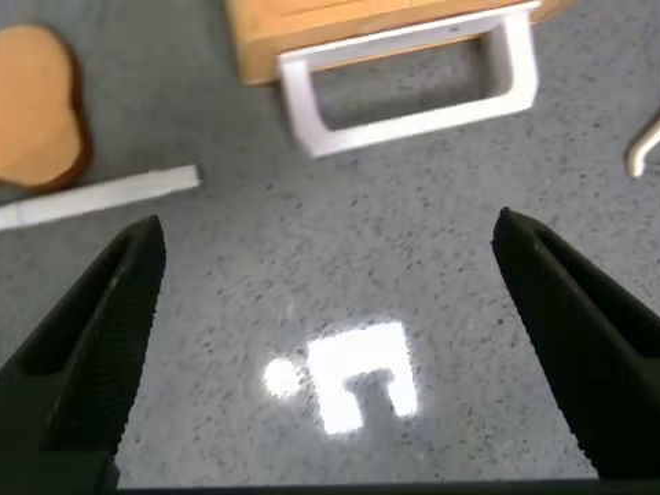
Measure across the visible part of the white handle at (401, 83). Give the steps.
True span ≈ 14.7 cm
Edge pixels: (288, 107), (534, 55)
Apparent span = √((534 - 288)² + (107 - 55)²) = 251 px
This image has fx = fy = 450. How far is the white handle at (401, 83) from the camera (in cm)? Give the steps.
Depth = focal length · true span / apparent span = 450 · 14.7 / 251 = 26.4 cm
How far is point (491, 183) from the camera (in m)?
0.303
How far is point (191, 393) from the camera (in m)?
0.300
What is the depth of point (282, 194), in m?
0.295
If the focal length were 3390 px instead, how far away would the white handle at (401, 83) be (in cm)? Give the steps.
Depth = focal length · true span / apparent span = 3390 · 14.7 / 251 = 198.5 cm
